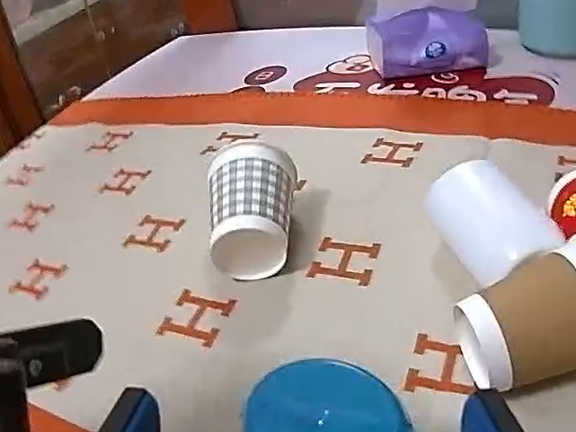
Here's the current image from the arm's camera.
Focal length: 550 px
Considering only the purple tissue pack and the grey checked paper cup at (251, 179), is the grey checked paper cup at (251, 179) in the background or the foreground?
The foreground.

Suppose a depth sensor read the purple tissue pack as exactly as far away as the brown-sleeved paper cup at (560, 316), and the reading for the brown-sleeved paper cup at (560, 316) was accurate. Was the reading for the purple tissue pack too high or too low?
Too low.

A cursor meant for the grey checked paper cup at (251, 179) was placed on the purple tissue pack by mistake. Which direction, as seen in this photo, corrects it: right or left?
Left.

After rotating the frame by 180°, which direction from the purple tissue pack, left or right, would you look to find the grey checked paper cup at (251, 179)?
Right.

Would pulling the brown-sleeved paper cup at (560, 316) to the left bring it closer to the centre of the photo?
Yes.

